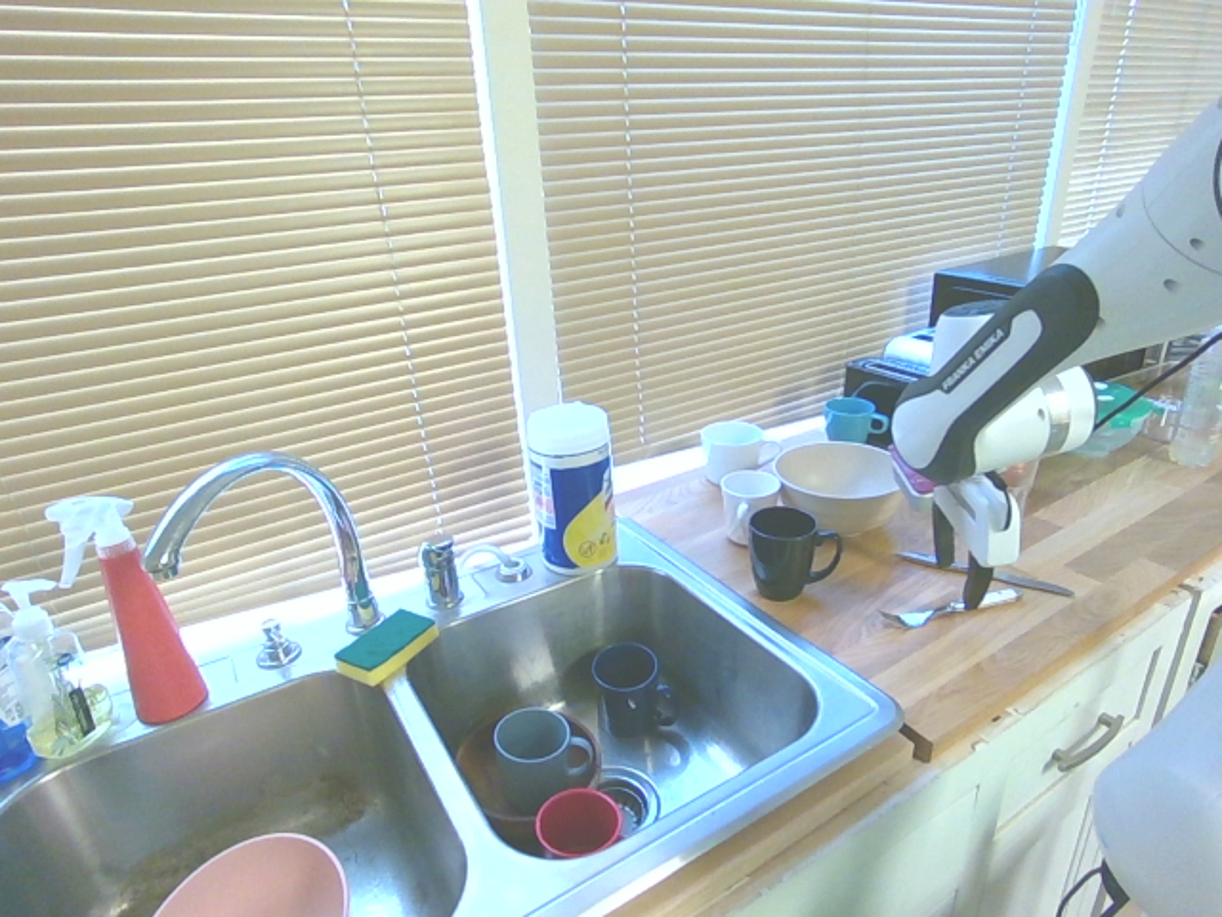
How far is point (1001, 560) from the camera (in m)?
0.761
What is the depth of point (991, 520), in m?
0.747
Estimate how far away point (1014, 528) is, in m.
0.748
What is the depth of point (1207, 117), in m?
0.422
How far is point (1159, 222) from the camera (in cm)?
45.4
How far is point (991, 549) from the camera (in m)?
0.757
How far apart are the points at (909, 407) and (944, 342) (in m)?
0.116
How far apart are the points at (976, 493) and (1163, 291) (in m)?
0.330
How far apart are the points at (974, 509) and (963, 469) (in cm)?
14.0
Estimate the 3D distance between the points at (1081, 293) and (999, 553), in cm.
33.9
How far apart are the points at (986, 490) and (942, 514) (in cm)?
13.9
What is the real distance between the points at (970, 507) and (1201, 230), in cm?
40.1
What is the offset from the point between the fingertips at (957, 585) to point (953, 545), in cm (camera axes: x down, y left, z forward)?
-4.6, -0.5, 2.1
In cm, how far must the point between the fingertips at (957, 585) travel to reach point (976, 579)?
7.7
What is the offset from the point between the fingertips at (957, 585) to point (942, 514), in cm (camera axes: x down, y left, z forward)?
-8.5, 1.8, 0.0
